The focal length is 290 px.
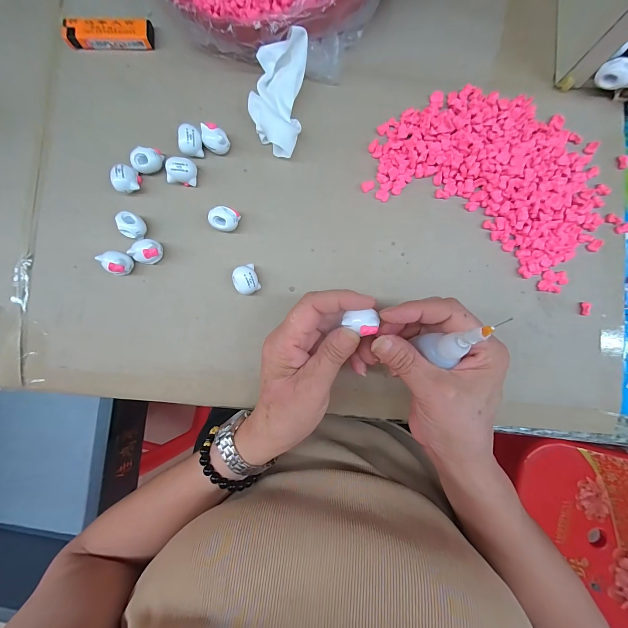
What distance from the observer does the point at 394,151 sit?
26.7cm

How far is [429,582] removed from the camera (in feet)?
0.613

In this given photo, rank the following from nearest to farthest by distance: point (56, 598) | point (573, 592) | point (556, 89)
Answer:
point (56, 598) < point (573, 592) < point (556, 89)

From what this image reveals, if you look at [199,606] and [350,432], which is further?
[350,432]

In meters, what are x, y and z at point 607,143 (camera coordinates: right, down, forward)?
(0.266, -0.154, 0.265)

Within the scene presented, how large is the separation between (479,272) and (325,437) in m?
0.221

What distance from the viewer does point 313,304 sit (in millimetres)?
198

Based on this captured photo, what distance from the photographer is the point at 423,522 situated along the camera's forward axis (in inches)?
8.57

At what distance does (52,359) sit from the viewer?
277 mm

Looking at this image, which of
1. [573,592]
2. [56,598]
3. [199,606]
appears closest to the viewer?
[199,606]

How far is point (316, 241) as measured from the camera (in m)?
0.275

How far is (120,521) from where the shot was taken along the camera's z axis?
25.5 centimetres

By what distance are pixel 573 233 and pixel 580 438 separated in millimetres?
185

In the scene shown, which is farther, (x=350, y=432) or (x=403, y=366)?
(x=350, y=432)

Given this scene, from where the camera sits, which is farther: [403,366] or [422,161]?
[422,161]

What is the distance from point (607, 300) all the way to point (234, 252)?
339mm

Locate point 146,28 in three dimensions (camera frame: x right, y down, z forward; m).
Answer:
(-0.160, -0.272, 0.279)

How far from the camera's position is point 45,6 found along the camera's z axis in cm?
29.4

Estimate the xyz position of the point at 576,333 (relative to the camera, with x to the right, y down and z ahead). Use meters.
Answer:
(0.233, 0.017, 0.260)

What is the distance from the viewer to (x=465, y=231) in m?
0.267

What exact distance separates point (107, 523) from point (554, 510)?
2.111 ft

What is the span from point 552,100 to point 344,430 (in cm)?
38.1

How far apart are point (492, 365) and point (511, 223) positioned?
0.489 feet
